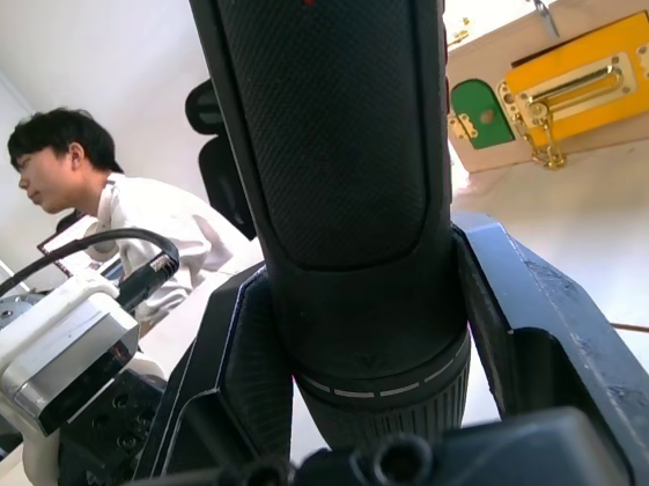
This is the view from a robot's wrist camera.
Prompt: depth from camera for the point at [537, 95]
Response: 0.327 m or so.

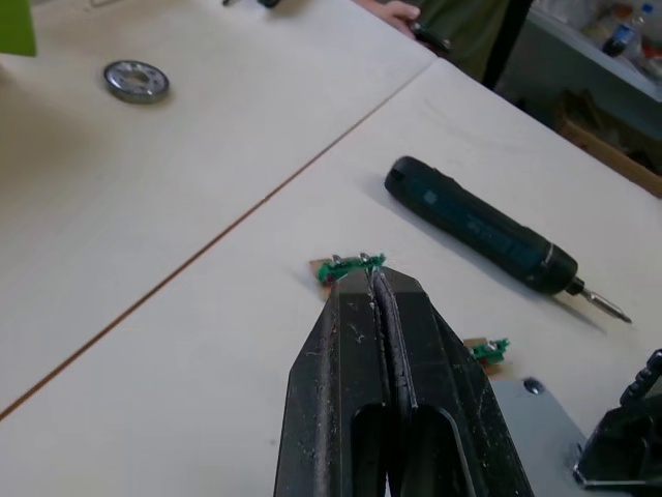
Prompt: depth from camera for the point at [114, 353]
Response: 0.195 m or so.

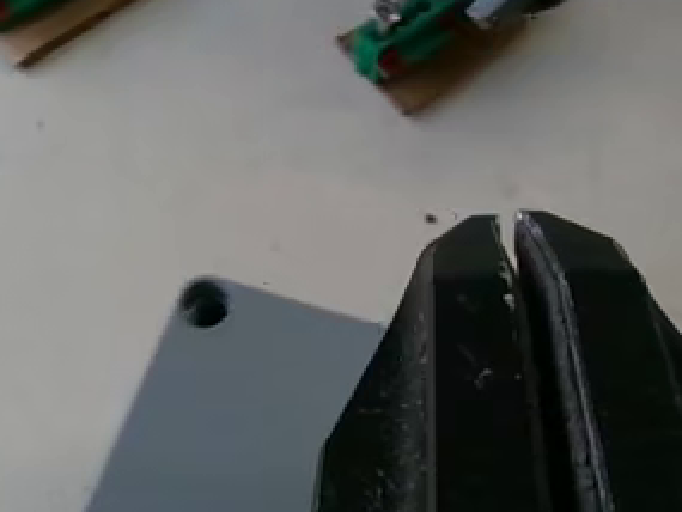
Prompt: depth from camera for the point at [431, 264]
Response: 0.081 m or so.

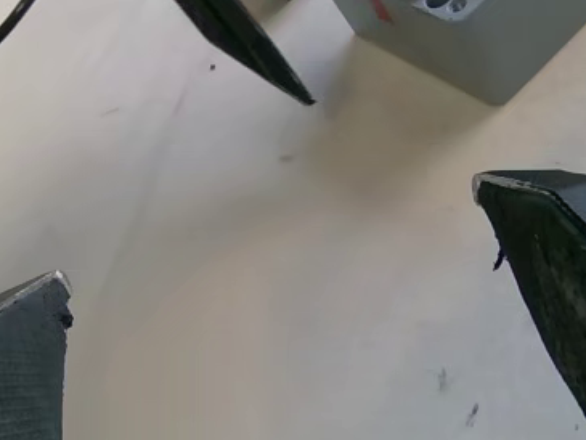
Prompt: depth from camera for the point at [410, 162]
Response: 0.230 m or so.

